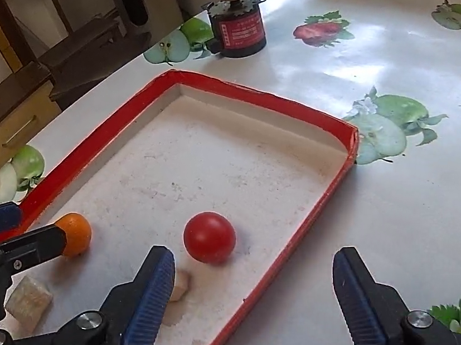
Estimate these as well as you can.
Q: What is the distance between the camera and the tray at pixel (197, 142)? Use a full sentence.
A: The range from the camera to the tray at pixel (197, 142) is 29.0 cm.
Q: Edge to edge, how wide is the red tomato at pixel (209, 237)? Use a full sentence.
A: To grasp the red tomato at pixel (209, 237), the gripper must open about 3.2 cm.
